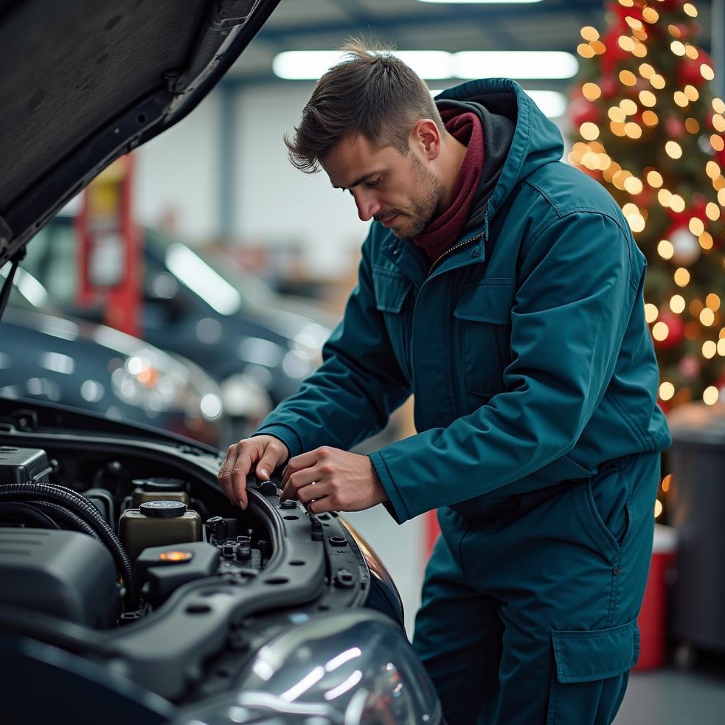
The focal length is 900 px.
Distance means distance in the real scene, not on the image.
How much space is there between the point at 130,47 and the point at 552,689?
4.09 feet

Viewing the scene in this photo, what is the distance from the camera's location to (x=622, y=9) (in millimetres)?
3907

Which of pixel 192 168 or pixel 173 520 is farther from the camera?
pixel 192 168

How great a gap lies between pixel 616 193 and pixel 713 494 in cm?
138

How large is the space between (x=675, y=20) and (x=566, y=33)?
24.1 feet

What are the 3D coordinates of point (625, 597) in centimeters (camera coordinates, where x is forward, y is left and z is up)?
(155, -46, -41)

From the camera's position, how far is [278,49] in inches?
474

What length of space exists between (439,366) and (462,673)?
0.61 m

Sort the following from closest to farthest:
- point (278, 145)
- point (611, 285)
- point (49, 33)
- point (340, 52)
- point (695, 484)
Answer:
point (49, 33) < point (611, 285) < point (340, 52) < point (695, 484) < point (278, 145)

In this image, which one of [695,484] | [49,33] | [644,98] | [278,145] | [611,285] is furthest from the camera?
[278,145]

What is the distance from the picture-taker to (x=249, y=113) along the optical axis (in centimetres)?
1426

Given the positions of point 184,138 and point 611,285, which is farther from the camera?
point 184,138

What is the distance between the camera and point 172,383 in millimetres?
4333

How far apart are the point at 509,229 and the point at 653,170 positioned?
2.60 metres

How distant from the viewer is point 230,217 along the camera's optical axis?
1437cm

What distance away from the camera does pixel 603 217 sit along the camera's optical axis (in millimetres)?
1442

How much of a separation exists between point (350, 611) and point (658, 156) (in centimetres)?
328

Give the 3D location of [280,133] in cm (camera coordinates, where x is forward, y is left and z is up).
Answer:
(1350, 123, 344)

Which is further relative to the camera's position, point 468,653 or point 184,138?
point 184,138

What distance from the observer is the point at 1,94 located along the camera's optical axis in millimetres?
1120

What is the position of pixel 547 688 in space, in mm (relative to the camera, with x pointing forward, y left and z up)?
(1521, -314, -552)

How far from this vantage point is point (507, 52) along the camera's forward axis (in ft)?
37.8

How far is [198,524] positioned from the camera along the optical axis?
1.44m
